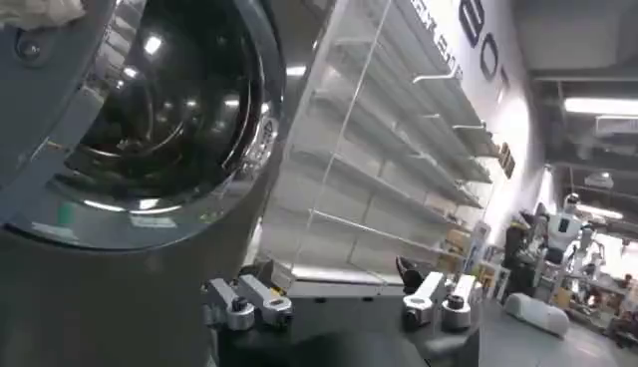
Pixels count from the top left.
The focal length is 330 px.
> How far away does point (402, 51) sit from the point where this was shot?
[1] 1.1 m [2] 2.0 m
[2] 2.0 m
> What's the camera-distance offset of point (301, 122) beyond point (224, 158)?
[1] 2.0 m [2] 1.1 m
[2] 1.1 m
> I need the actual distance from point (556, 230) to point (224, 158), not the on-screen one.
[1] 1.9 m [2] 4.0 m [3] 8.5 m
[2] 4.0 m
